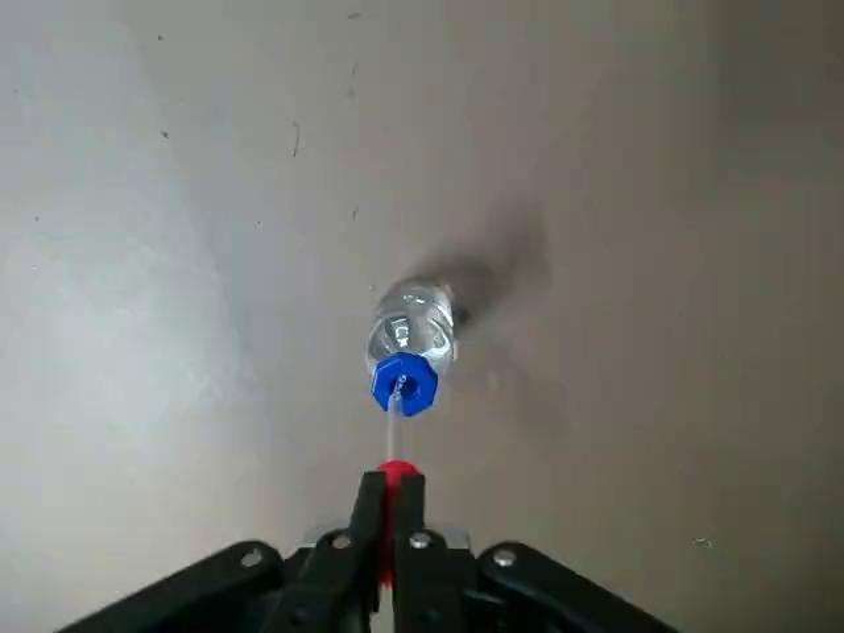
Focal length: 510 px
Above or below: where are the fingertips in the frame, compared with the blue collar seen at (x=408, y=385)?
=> below
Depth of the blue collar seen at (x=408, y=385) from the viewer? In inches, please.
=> 11.0 inches
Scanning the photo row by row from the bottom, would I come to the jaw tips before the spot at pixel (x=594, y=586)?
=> no
